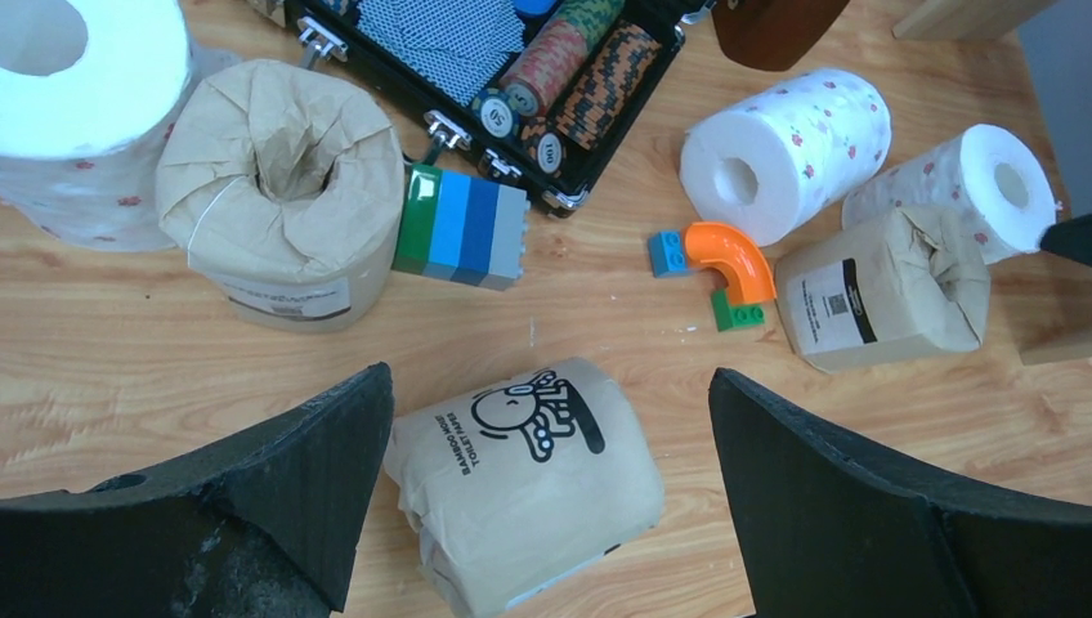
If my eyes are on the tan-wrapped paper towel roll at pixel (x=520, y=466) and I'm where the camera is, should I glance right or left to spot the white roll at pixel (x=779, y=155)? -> right
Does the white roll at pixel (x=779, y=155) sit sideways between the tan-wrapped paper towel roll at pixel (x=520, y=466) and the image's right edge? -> yes
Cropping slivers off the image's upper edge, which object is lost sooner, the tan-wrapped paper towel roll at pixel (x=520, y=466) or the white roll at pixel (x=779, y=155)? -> the white roll
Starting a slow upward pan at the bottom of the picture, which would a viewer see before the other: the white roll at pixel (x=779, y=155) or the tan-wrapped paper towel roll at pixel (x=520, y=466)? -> the tan-wrapped paper towel roll
